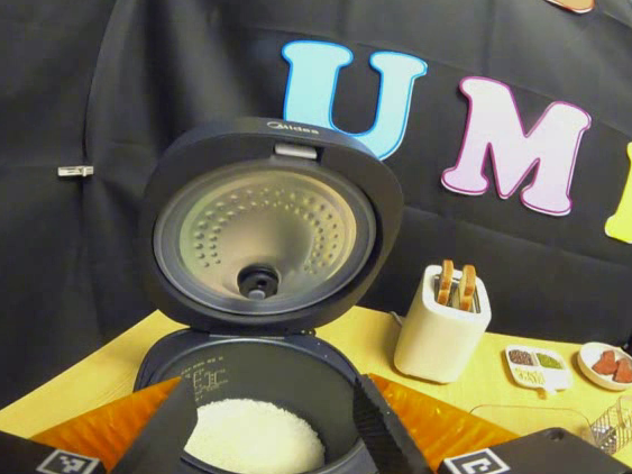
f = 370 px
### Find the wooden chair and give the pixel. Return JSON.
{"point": null}

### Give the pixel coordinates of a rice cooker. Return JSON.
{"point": [259, 402]}

